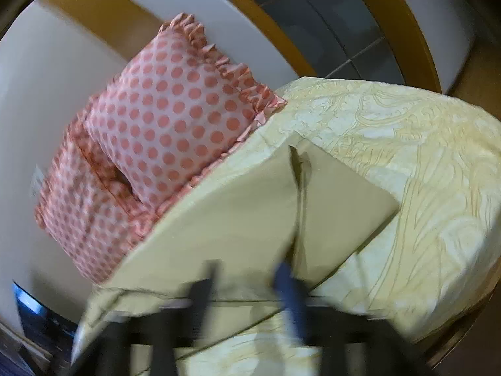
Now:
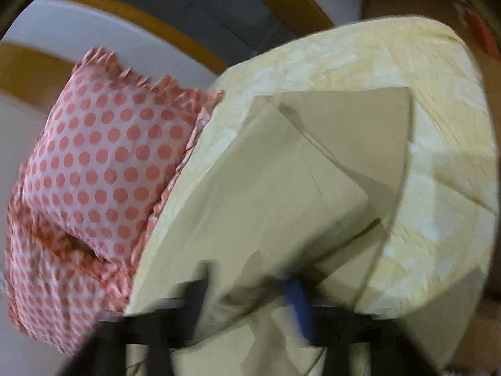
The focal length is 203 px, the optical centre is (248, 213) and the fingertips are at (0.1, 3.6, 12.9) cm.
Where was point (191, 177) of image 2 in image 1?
[225, 172]
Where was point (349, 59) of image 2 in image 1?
[385, 134]
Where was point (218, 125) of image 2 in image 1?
[264, 136]
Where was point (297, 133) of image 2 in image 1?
[293, 189]
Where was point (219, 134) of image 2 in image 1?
[260, 146]
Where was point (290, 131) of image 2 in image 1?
[289, 186]
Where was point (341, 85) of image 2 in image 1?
[355, 161]
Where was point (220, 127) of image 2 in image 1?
[264, 139]
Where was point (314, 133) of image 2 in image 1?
[308, 194]
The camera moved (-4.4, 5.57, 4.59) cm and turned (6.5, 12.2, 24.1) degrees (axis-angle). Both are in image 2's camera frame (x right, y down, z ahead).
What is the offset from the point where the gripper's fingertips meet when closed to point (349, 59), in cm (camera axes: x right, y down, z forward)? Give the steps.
In image 1: (385, 134)
Lens distortion: too large to triangulate
Depth by eye ≈ 14.0 cm
Right of the camera ≈ 10.2 cm
Down from the camera ≈ -15.4 cm
Offset = (right, down, depth) - fingertips = (10.2, -15.4, 14.0) - (0.1, 3.6, 12.9) = (10.1, -19.0, 1.1) cm
Between the fingers? no
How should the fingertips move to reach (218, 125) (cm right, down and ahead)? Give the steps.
In image 1: (264, 136)
Lens distortion: small
Corrected for the turn = (264, 136) rotated by (-6.5, -12.2, -24.1) degrees = (194, 169)
Shift in y = 169 - 125 = 44 px
Pixels from centre = 169 - 213 = -44 px
Depth = (focal length × move down - pixels from centre × move ahead) / shift = (203 × 5.57 - (-44) × 4.59) / 44 = (1130.71 - (-201.96)) / 44 = 1332.67 / 44 = 30.3 cm
Right of the camera ≈ -4.8 cm
Down from the camera ≈ -14.1 cm
Offset = (right, down, depth) - fingertips = (-4.8, -14.1, 30.3) - (0.1, 3.6, 12.9) = (-4.9, -17.7, 17.4) cm
Between the fingers? no
